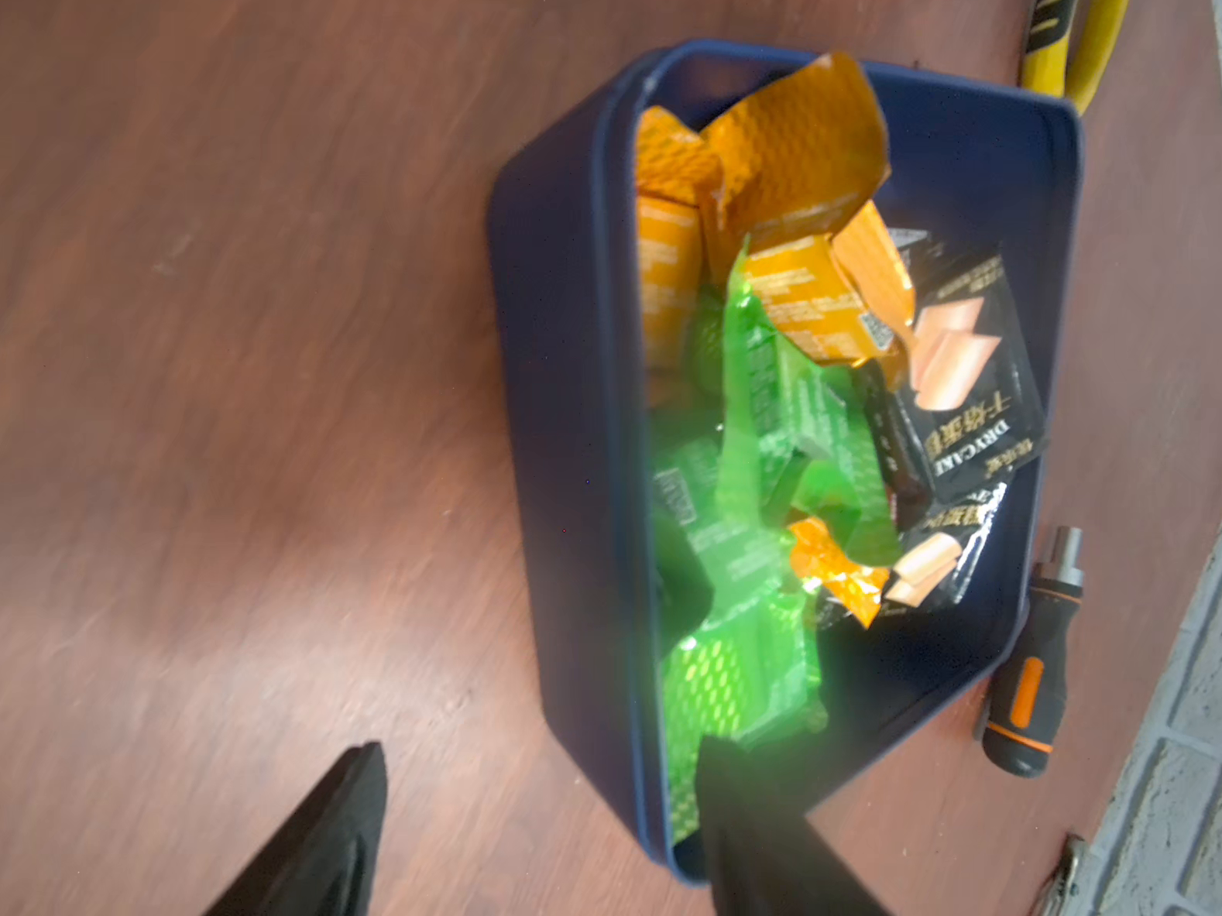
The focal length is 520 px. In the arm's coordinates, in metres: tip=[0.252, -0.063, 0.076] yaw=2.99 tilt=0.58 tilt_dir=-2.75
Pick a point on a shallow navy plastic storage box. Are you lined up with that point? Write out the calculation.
Shallow navy plastic storage box: pixel (987, 146)
Going straight down, the gripper lands at: (440, 609)
Offset right in the picture ≈ 0.177 m
Offset up in the picture ≈ 0.130 m
Picture right, in the arm's axes = (cos(yaw), sin(yaw)) = (cos(2.99), sin(2.99)) = (-0.989, 0.151)
Picture up, in the arm's axes = (-sin(yaw), cos(yaw)) = (-0.151, -0.989)
Move = offset right * picture right + offset up * picture up = 0.177 * (-0.989, 0.151) + 0.130 * (-0.151, -0.989) = (-0.195, -0.102) m
New position = tip + move = (0.252, -0.063) + (-0.195, -0.102) = (0.057, -0.165) m
Length of the move = sqrt((-0.195)^2 + (-0.102)^2) = 0.220 m
Lined up (within 0.02 m)? 0.220 >= 0.02, so no
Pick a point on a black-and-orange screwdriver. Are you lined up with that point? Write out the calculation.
Black-and-orange screwdriver: pixel (1029, 685)
Going straight down, the gripper lands at: (440, 609)
Offset right in the picture ≈ 0.403 m
Offset up in the picture ≈ -0.142 m
Picture right, in the arm's axes = (cos(yaw), sin(yaw)) = (cos(2.99), sin(2.99)) = (-0.989, 0.151)
Picture up, in the arm's axes = (-sin(yaw), cos(yaw)) = (-0.151, -0.989)
Move = offset right * picture right + offset up * picture up = 0.403 * (-0.989, 0.151) + (-0.142) * (-0.151, -0.989) = (-0.377, 0.201) m
New position = tip + move = (0.252, -0.063) + (-0.377, 0.201) = (-0.125, 0.138) m
Length of the move = sqrt((-0.377)^2 + 0.201^2) = 0.427 m
Lined up (within 0.02 m)? 0.427 >= 0.02, so no
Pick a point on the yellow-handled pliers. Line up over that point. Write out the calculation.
Yellow-handled pliers: pixel (1049, 75)
Going straight down, the gripper lands at: (440, 609)
Offset right in the picture ≈ 0.289 m
Offset up in the picture ≈ 0.184 m
Picture right, in the arm's axes = (cos(yaw), sin(yaw)) = (cos(2.99), sin(2.99)) = (-0.989, 0.151)
Picture up, in the arm's axes = (-sin(yaw), cos(yaw)) = (-0.151, -0.989)
Move = offset right * picture right + offset up * picture up = 0.289 * (-0.989, 0.151) + 0.184 * (-0.151, -0.989) = (-0.314, -0.138) m
New position = tip + move = (0.252, -0.063) + (-0.314, -0.138) = (-0.062, -0.201) m
Length of the move = sqrt((-0.314)^2 + (-0.138)^2) = 0.343 m
Lined up before the move (within 0.02 m)? 0.343 >= 0.02, so no
